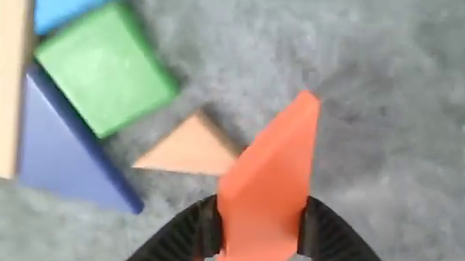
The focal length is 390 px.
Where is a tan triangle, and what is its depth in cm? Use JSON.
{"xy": [189, 151], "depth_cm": 14.7}
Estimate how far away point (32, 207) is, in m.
0.166
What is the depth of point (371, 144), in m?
0.152
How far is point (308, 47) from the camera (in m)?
0.137
